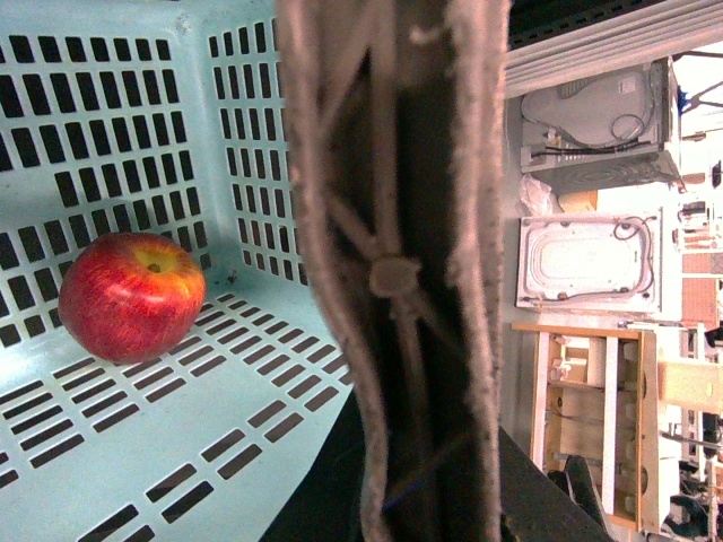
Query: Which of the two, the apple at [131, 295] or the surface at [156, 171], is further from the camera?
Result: surface at [156, 171]
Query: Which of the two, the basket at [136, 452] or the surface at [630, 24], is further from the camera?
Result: surface at [630, 24]
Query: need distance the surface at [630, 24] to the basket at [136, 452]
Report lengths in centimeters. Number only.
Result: 82.0
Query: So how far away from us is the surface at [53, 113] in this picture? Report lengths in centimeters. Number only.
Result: 26.1
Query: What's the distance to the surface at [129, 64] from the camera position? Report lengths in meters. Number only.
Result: 0.282
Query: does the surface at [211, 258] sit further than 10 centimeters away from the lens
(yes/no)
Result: Yes
